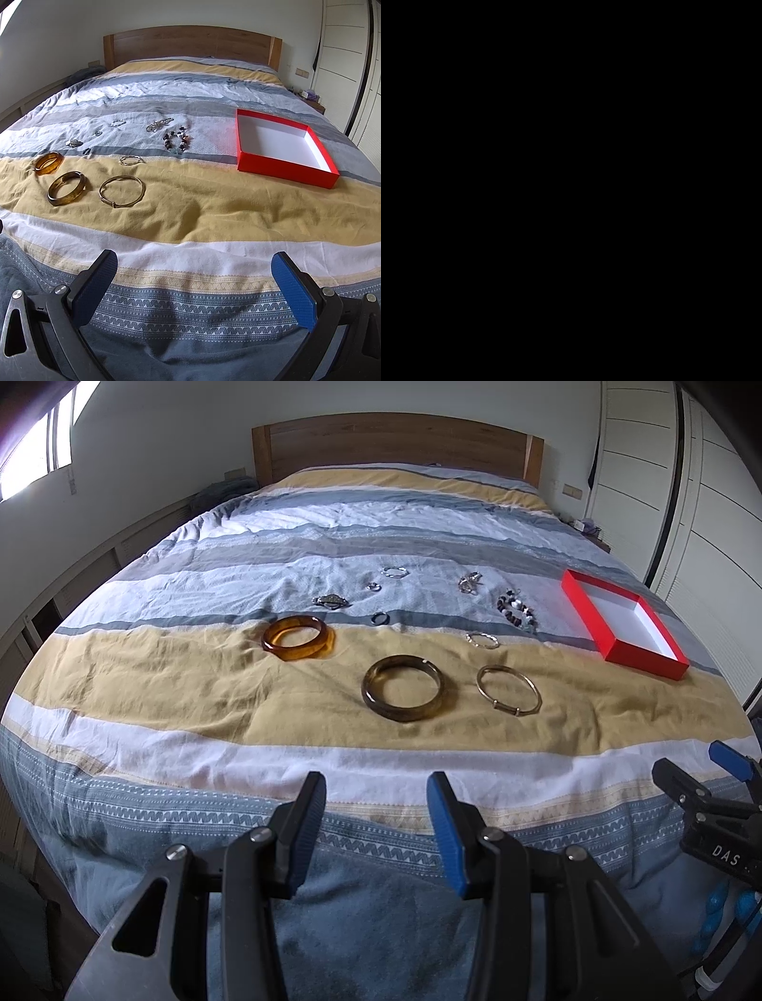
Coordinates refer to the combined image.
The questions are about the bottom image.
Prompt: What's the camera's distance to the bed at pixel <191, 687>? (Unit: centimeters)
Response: Approx. 26.5 centimeters.

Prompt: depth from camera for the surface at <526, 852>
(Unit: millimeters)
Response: Approx. 66 millimeters.

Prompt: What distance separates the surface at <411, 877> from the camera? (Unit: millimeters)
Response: Approx. 145 millimeters.

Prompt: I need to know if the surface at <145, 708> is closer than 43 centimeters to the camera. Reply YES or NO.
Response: YES.

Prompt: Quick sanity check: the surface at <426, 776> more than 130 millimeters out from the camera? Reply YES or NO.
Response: YES.

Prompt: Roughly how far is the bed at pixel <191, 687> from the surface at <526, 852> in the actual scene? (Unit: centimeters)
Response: Approx. 31.6 centimeters.

